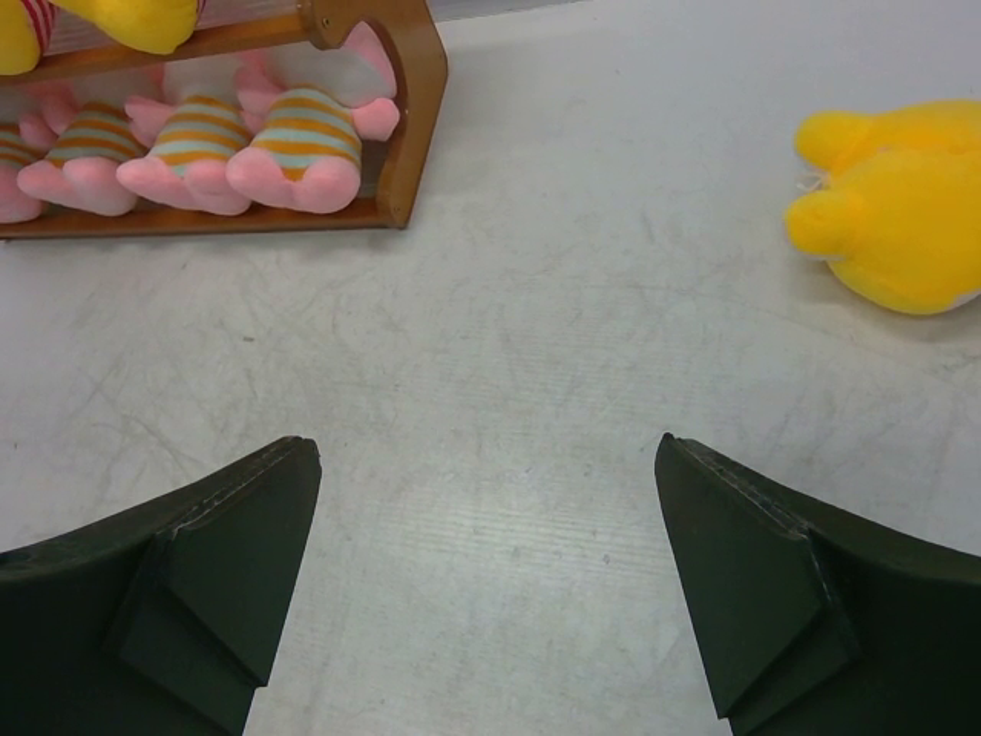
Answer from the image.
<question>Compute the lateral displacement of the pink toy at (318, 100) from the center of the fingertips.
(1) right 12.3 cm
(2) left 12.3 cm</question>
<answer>2</answer>
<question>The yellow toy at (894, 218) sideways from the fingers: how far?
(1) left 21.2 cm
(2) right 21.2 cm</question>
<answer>2</answer>
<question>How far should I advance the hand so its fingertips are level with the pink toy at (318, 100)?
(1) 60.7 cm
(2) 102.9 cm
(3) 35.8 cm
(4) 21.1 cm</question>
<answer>3</answer>
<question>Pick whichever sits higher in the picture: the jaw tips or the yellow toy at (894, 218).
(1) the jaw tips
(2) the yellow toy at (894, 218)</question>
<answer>2</answer>
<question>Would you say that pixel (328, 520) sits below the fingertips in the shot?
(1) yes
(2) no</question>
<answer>1</answer>
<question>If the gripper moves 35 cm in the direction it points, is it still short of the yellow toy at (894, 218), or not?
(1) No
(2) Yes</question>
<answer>1</answer>
